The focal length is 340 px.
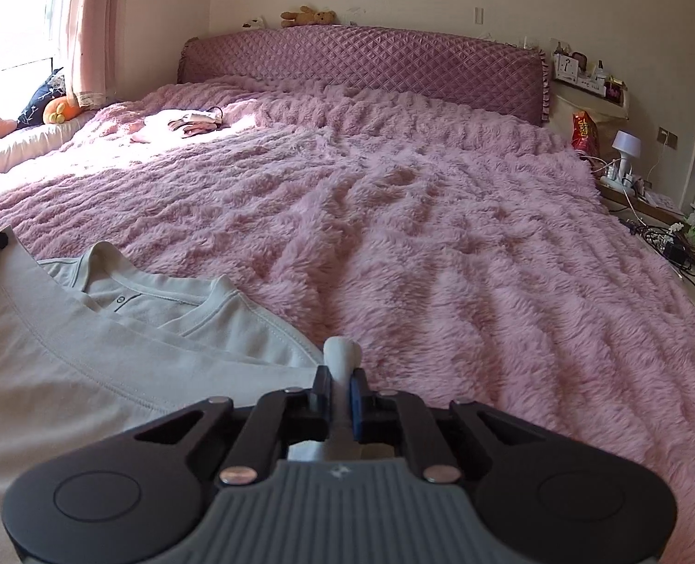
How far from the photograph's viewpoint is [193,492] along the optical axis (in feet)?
0.16

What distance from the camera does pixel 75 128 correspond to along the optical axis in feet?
3.55

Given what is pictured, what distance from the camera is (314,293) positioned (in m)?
0.26

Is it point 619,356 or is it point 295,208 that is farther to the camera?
point 295,208

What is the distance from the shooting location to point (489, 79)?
129.7 centimetres

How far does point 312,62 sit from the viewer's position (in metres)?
1.50

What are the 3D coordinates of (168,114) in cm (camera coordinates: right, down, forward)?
(-66.4, -63.3, 106.1)

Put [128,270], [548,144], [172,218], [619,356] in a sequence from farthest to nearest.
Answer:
[548,144] > [172,218] > [128,270] > [619,356]

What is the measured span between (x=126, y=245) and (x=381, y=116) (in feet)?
3.56

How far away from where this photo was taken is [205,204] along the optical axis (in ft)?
1.53

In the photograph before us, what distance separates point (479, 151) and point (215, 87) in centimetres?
127.6

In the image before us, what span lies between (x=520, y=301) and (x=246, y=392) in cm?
23.5

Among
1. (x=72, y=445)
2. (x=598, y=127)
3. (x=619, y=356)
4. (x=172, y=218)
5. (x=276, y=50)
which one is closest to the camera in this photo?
(x=72, y=445)

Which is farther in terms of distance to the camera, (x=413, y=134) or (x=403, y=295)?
(x=413, y=134)

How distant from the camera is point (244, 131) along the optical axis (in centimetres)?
113.0

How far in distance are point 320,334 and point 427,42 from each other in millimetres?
1657

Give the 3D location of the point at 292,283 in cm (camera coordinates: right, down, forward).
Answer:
(-4.3, 0.1, 26.9)

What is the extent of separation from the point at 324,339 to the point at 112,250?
247 millimetres

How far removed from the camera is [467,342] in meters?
0.23

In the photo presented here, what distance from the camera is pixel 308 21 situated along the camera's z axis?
1.54 m

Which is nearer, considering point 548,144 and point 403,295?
point 403,295

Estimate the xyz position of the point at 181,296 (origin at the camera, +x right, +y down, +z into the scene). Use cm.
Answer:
(-13.2, 1.0, 25.4)

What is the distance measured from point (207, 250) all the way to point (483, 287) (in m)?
0.27
